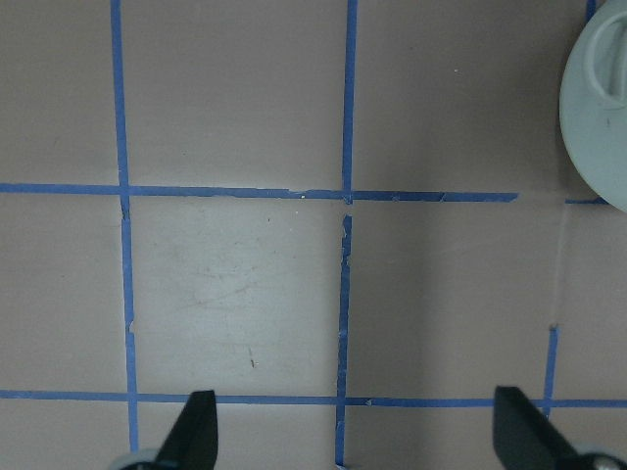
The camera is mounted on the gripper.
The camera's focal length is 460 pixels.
(1) Point <154, 404> — depth? Measure in centimetres. Reply in plain English.
Solution: The camera sees point <154, 404> at a depth of 54 cm.
(2) Can you tell how far point <449, 317> is from the camera? Measure in centimetres. Reply in plain English.
Solution: Relative to the camera, point <449, 317> sits at a depth of 52 cm.
(3) Determine whether point <559, 351> or point <453, 19> is closer to the camera. Reply in plain English.
Solution: Of point <559, 351> and point <453, 19>, nearest the camera position is point <453, 19>.
(4) Are the camera and point <613, 328> separated by more than 100 cm?
Solution: no
(5) I want to know how far point <525, 370> is from the camera. Measure in centimetres. Reply in plain English.
Solution: Point <525, 370> appears at a camera distance of 53 cm.
(6) What distance is point <26, 324> from the camera at? Measure in centimetres. Reply in plain English.
Solution: Seen from the camera, point <26, 324> lies at a depth of 52 cm.
